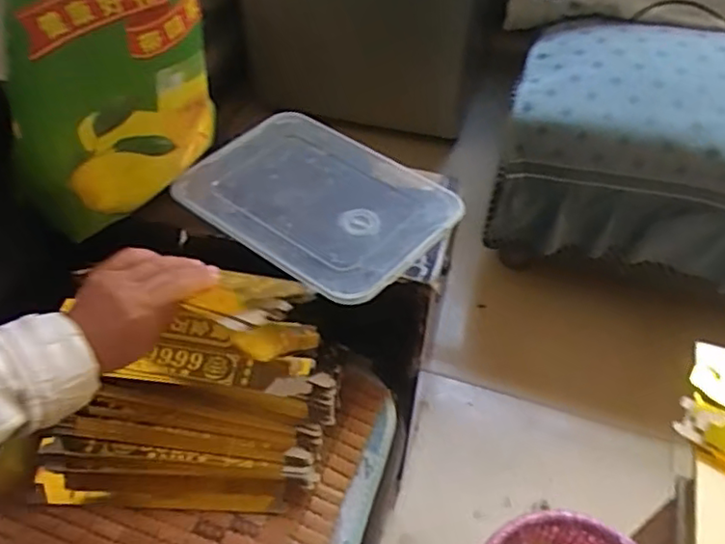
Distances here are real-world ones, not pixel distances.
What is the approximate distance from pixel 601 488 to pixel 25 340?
0.893 m

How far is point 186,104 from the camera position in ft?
2.226

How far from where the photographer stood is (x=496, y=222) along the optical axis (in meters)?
1.216

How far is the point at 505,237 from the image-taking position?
1.234 meters

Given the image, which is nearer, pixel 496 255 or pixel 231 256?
pixel 231 256

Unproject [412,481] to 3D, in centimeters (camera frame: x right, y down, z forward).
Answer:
(8.5, 35.9, 108.9)

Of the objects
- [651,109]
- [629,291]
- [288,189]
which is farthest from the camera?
[629,291]

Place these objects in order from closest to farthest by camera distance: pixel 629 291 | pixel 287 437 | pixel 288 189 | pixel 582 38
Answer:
pixel 287 437 → pixel 288 189 → pixel 582 38 → pixel 629 291

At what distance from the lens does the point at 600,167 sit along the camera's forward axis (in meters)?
1.023

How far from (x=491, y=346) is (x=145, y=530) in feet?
2.741

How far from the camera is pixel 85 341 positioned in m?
0.548

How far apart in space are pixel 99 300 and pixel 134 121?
205mm

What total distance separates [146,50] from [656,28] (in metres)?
0.848

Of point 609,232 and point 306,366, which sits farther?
point 609,232

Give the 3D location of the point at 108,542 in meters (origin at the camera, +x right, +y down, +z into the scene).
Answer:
(-0.272, 0.289, 0.680)

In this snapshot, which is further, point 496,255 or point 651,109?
point 496,255

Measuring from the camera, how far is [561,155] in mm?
1048

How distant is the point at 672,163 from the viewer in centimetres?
96.6

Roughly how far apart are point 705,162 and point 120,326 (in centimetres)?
85.7

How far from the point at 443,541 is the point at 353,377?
0.394 metres

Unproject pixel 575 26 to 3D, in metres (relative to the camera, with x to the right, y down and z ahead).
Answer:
(0.376, -0.434, 1.125)

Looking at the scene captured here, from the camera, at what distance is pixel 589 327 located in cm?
124.6

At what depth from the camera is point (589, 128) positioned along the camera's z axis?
101.1 centimetres
